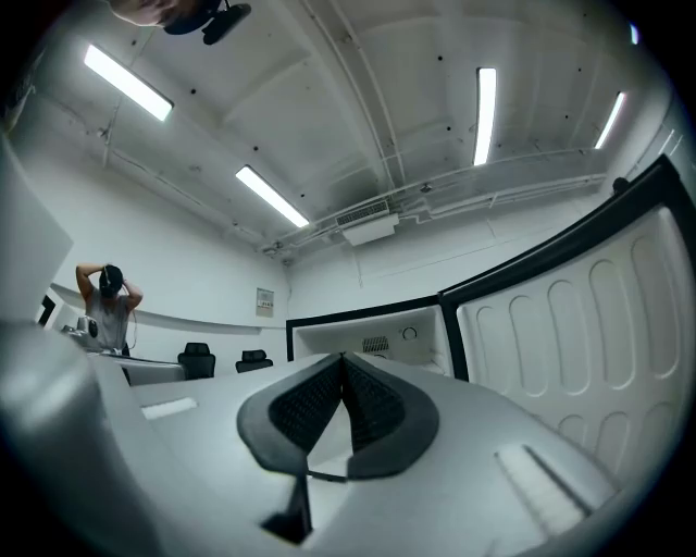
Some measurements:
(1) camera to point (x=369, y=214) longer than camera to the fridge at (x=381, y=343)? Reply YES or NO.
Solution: YES
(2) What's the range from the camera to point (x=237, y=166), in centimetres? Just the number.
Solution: 181
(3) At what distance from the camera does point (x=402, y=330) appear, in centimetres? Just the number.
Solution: 54
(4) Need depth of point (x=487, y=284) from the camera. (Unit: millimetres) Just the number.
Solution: 216
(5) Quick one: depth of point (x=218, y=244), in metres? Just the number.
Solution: 2.49
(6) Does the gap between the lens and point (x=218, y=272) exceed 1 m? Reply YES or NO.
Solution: YES
